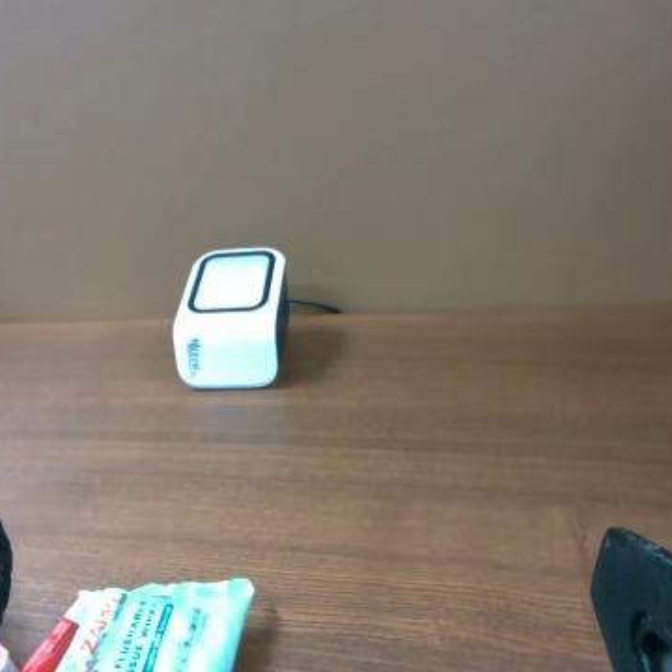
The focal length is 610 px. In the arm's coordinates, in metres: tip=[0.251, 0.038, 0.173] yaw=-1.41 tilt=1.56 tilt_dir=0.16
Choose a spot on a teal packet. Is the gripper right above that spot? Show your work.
Teal packet: at (165, 626)
Going straight down, the gripper lands: below the image
Offset right in the image ≈ -0.078 m
Offset up in the image ≈ 0.117 m
Image right, in the arm's axes = (cos(yaw), sin(yaw)) = (cos(-1.41), sin(-1.41)) = (0.160, -0.987)
Image up, in the arm's axes = (-sin(yaw), cos(yaw)) = (0.987, 0.160)
Move = offset right × image right + offset up × image up = -0.078 × (0.160, -0.987) + 0.117 × (0.987, 0.160) = (0.103, 0.096) m
Goal = tip + move = (0.251, 0.038) + (0.103, 0.096) = (0.354, 0.134) m
Distance to move = √(0.103² + 0.096²) = 0.141 m
Lined up (within 0.02 m)? 0.141 ≥ 0.02, so no
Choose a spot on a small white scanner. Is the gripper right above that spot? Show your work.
Small white scanner: at (230, 318)
Going straight down, the gripper lands: below the image
Offset right in the image ≈ -0.076 m
Offset up in the image ≈ 0.393 m
Image right, in the arm's axes = (cos(yaw), sin(yaw)) = (cos(-1.41), sin(-1.41)) = (0.160, -0.987)
Image up, in the arm's axes = (-sin(yaw), cos(yaw)) = (0.987, 0.160)
Move = offset right × image right + offset up × image up = -0.076 × (0.160, -0.987) + 0.393 × (0.987, 0.160) = (0.376, 0.138) m
Goal = tip + move = (0.251, 0.038) + (0.376, 0.138) = (0.627, 0.176) m
Distance to move = √(0.376² + 0.138²) = 0.401 m
Lined up (within 0.02 m)? 0.401 ≥ 0.02, so no
